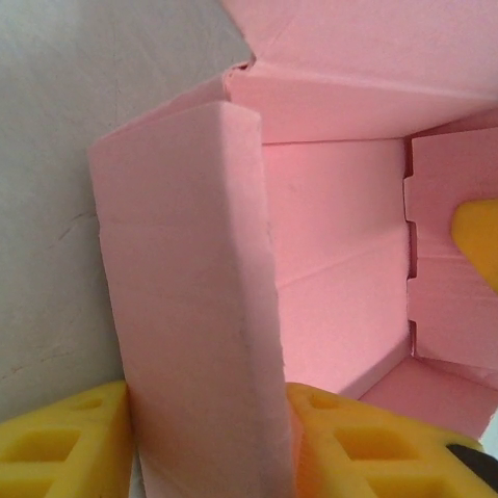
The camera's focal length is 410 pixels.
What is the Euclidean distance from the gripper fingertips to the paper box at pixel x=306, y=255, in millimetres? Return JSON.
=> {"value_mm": 62}
